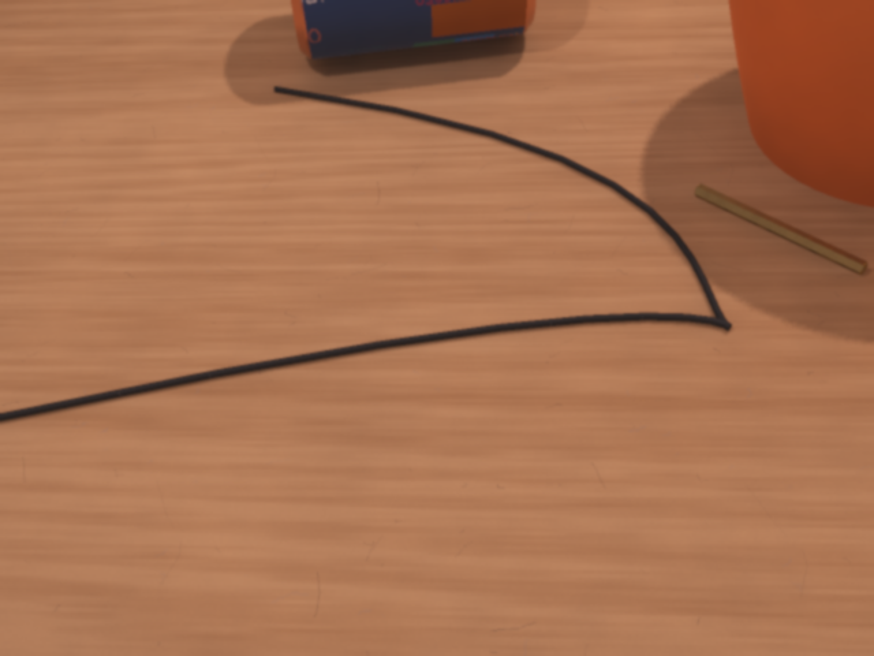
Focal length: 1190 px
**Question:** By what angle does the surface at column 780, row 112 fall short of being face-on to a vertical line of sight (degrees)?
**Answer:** approximately 76°

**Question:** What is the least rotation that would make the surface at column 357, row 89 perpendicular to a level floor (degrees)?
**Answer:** approximately 90°

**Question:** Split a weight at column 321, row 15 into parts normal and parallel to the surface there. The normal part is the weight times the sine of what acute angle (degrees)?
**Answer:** approximately 1°

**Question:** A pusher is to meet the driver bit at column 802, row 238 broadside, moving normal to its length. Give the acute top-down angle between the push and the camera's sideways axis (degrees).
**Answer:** approximately 43°

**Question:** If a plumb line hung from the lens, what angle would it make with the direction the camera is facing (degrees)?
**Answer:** approximately 45°

